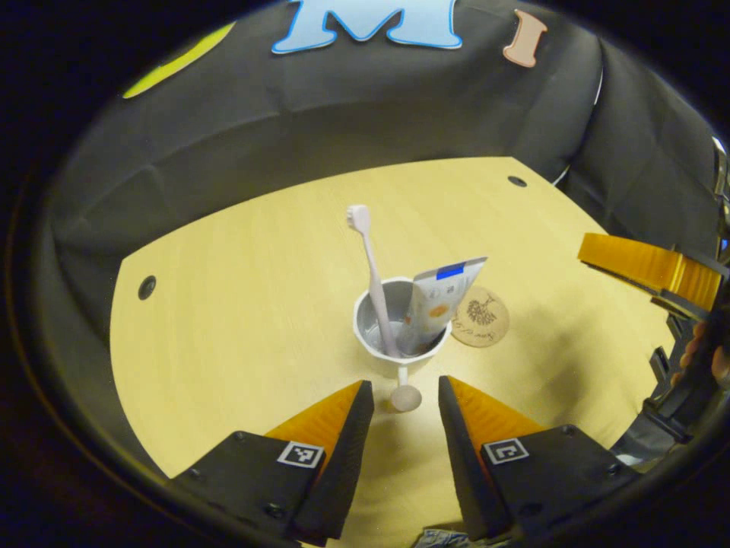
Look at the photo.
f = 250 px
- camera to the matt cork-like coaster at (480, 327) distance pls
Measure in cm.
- about 27.0 cm
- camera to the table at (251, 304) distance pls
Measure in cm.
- about 31.0 cm
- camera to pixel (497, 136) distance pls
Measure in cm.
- about 52.4 cm
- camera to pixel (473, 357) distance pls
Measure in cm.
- about 25.2 cm
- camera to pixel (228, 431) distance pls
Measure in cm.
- about 19.4 cm
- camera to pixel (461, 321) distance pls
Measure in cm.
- about 27.6 cm
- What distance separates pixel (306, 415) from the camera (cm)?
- about 9.8 cm
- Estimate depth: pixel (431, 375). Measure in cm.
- about 24.6 cm
